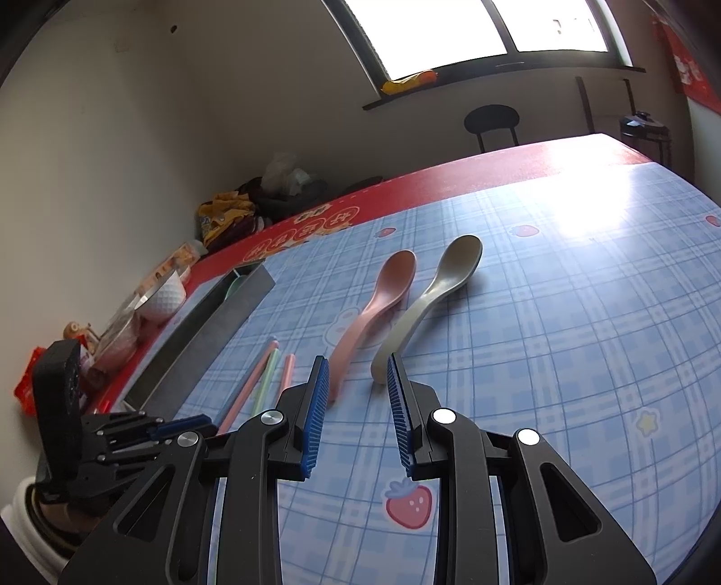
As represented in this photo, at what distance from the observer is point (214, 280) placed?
57.4 centimetres

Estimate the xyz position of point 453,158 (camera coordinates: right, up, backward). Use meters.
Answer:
(0.437, 0.634, -1.082)

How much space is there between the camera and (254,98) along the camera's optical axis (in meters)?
1.067

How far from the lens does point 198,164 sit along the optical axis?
1089 millimetres

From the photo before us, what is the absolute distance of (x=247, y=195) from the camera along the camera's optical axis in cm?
109.3

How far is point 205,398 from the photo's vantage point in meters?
0.253

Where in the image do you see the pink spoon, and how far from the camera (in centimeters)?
[379,306], 22.3 centimeters

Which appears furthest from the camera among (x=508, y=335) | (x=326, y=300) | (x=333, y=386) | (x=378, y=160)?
(x=378, y=160)

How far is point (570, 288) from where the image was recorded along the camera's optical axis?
0.160 meters

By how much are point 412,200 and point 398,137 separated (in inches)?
34.87

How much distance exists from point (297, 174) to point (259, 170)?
1.310 feet

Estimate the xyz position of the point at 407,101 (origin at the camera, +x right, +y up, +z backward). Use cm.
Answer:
(22.2, 85.5, -97.0)

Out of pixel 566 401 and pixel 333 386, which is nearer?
pixel 566 401

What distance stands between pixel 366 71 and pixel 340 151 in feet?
1.389

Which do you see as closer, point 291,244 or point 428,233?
point 428,233

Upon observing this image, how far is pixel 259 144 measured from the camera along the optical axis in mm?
1228

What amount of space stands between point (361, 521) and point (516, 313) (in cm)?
16.3

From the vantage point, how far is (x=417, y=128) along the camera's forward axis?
1.040 m
